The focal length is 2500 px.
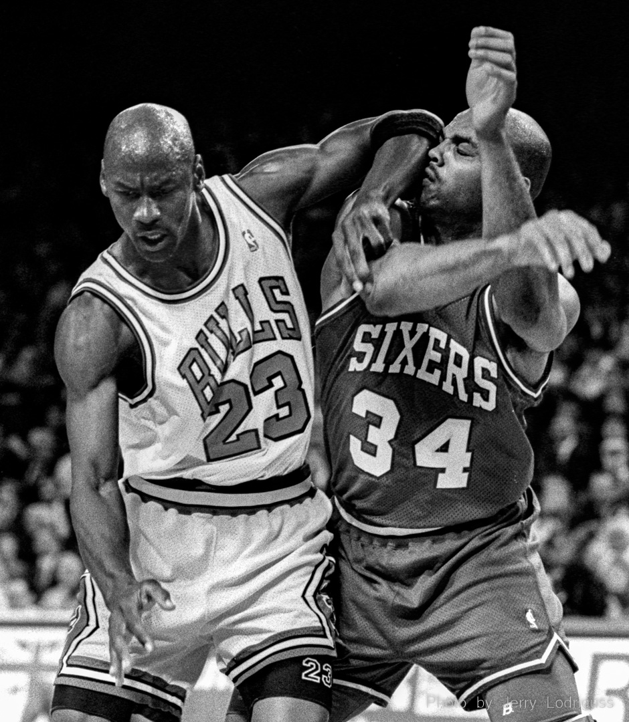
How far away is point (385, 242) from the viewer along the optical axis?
5234 mm

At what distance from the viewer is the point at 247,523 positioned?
226 inches

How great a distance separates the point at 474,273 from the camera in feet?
15.7

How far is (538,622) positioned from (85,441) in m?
1.16

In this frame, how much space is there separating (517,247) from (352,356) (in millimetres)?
1399

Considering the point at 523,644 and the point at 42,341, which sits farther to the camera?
the point at 42,341

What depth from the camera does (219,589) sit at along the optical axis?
18.5 ft

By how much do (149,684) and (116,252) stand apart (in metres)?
0.98

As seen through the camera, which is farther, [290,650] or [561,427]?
[561,427]

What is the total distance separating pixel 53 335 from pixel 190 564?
10.5 m

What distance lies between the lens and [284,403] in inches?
225

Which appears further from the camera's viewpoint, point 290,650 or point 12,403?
point 12,403

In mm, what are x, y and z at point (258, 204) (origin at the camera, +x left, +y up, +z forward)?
(133, 374, 5953)

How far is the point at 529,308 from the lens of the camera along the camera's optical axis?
5.20m

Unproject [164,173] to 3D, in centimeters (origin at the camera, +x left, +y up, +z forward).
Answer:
(32, 40, 527)

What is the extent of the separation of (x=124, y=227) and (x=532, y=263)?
3.68ft

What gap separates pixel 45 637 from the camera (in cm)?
866

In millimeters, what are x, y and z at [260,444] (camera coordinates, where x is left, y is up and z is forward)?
(123, -190, 5680)

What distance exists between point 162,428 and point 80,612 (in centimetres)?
53

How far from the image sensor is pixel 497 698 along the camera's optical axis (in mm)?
5609

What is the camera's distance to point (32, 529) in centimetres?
1346
